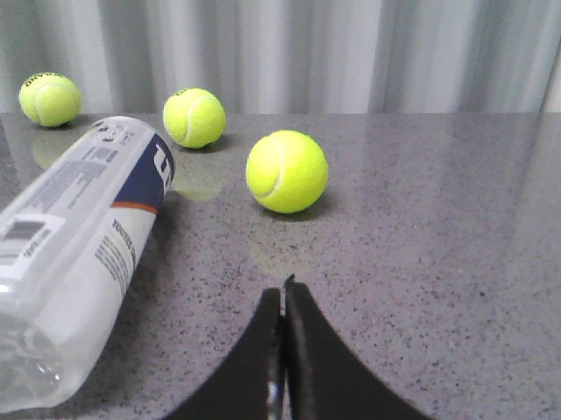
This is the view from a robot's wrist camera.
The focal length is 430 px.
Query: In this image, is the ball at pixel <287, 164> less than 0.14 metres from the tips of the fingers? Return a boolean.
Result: false
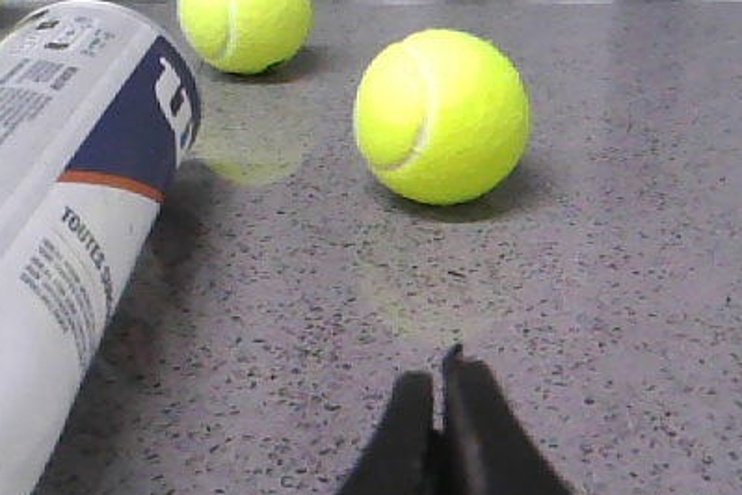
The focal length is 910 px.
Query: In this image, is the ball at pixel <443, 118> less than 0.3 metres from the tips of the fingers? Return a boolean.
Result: true
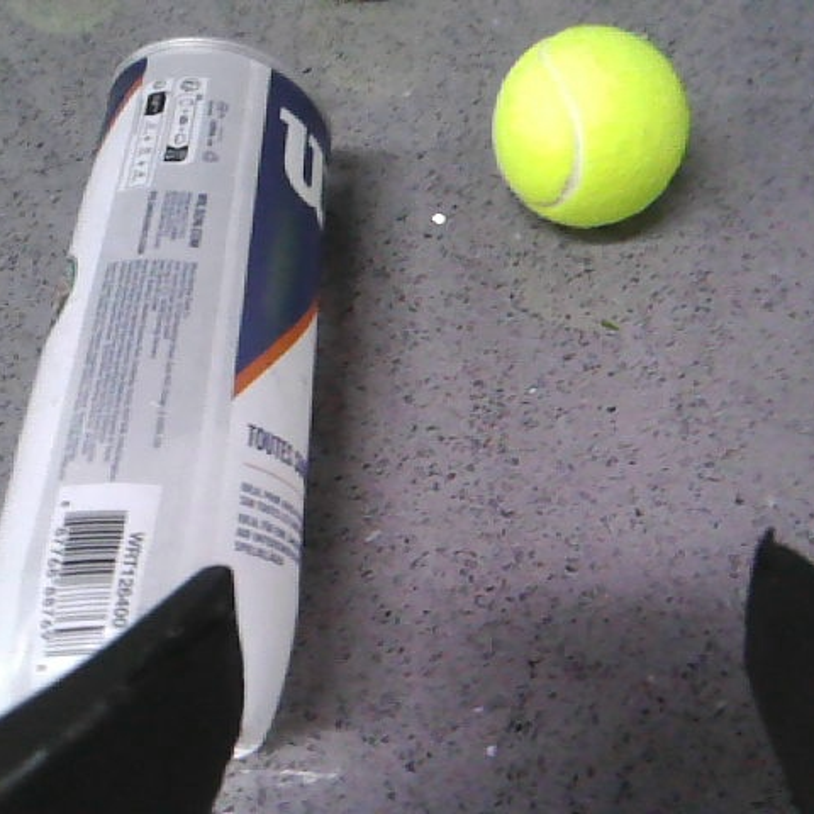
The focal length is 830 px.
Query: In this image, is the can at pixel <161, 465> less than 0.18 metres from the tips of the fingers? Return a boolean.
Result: true
